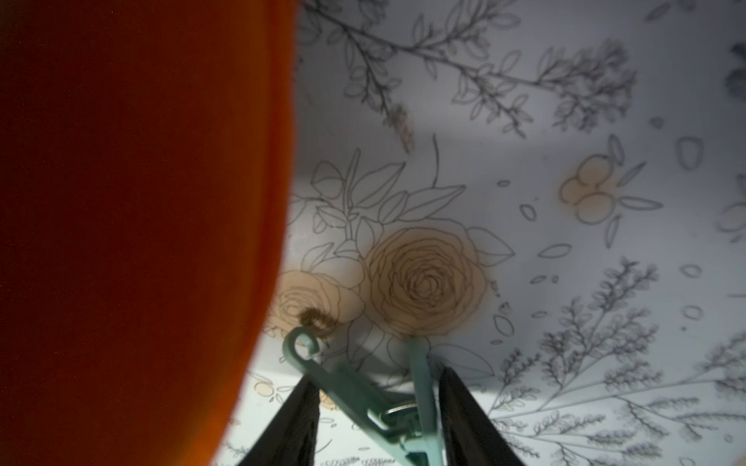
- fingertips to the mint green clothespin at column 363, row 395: 10 millimetres
